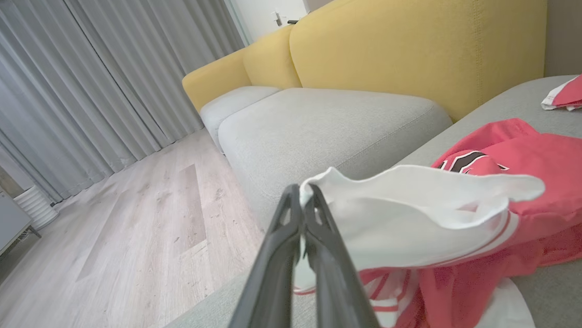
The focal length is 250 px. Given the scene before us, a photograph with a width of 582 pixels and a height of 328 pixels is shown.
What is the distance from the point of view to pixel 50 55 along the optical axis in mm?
2596

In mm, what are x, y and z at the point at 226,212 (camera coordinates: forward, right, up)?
(1268, -319, -242)

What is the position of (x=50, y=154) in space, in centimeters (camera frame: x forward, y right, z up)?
(282.1, -268.2, 10.2)

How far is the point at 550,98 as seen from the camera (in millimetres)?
378

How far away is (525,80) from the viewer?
0.63 metres

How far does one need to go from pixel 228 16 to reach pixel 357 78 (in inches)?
107.75

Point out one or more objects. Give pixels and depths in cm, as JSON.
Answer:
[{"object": "yellow backrest", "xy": [410, 41], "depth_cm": 71.2}]

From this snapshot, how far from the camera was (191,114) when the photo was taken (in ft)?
10.67

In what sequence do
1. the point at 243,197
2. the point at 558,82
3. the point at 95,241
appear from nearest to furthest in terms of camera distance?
1. the point at 558,82
2. the point at 243,197
3. the point at 95,241

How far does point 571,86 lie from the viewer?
0.36 m

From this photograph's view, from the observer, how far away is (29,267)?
65.33 inches

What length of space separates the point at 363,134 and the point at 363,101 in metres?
0.21

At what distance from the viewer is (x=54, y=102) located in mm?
2718

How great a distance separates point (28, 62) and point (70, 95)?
459 millimetres

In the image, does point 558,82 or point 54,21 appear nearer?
point 558,82

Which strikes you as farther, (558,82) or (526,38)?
(526,38)

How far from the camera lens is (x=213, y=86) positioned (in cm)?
258.3

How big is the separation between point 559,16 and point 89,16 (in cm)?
363.3
